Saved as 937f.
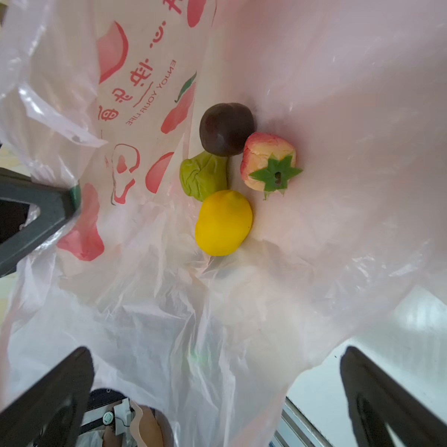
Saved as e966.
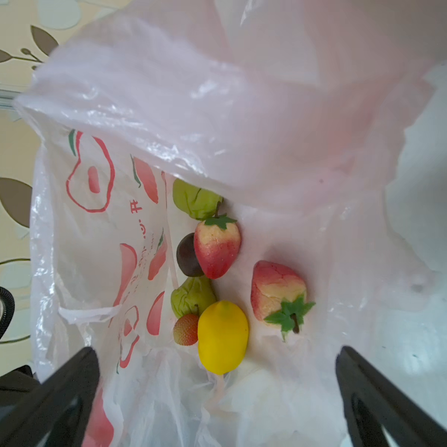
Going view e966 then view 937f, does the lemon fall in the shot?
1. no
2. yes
1.
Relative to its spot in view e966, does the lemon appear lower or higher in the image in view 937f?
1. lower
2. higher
2.
